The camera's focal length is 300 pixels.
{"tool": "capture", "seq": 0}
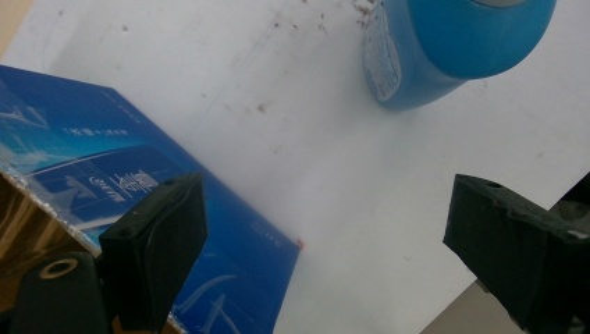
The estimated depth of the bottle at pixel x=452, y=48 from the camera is 4.4 in.
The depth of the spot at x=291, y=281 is 11.9 in.
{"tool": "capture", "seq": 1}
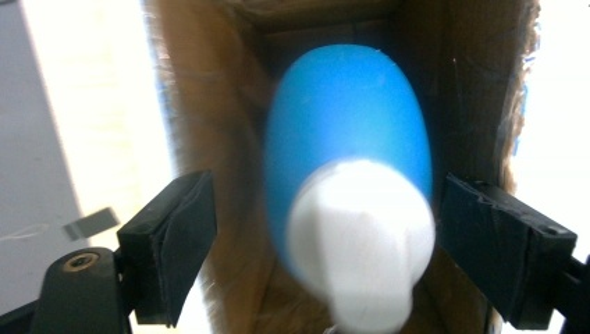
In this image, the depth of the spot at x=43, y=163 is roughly 38.7 in.
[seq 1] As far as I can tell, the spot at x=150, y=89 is 10.4 in from the camera.
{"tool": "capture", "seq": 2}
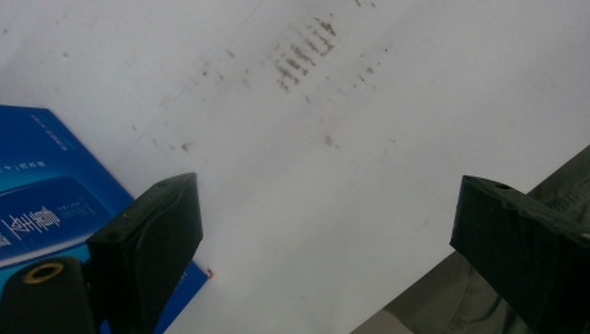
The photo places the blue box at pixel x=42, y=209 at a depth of 8.8 in.
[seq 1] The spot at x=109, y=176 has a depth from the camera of 11.6 in.
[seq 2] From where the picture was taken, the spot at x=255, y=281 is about 12.5 in away.
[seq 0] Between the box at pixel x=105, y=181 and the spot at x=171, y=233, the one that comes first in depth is the spot at x=171, y=233.
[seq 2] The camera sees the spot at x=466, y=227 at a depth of 3.5 in.
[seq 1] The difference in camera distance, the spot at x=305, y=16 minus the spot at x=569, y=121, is -1.7 in.
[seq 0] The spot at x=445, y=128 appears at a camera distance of 10.5 in.
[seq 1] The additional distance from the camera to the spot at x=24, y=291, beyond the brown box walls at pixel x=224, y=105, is 38.2 in.
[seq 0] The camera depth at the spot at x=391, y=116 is 10.7 in.
